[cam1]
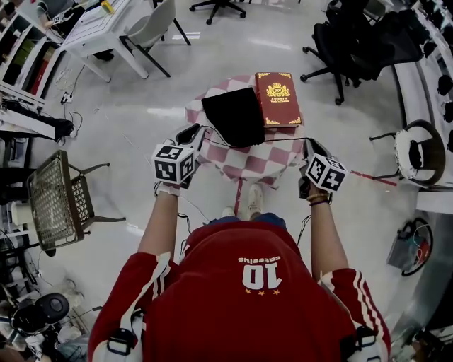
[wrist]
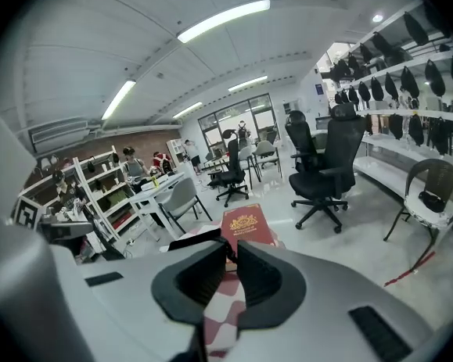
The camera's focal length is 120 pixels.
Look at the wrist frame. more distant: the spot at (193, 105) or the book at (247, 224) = spot at (193, 105)
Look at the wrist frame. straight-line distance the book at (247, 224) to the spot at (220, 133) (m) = 4.59
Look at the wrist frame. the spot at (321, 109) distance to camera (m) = 3.24
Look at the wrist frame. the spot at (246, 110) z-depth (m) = 3.93
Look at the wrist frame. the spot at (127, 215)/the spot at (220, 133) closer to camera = spot at (127, 215)
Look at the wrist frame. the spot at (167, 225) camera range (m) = 1.34
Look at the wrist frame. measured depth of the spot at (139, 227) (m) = 2.15
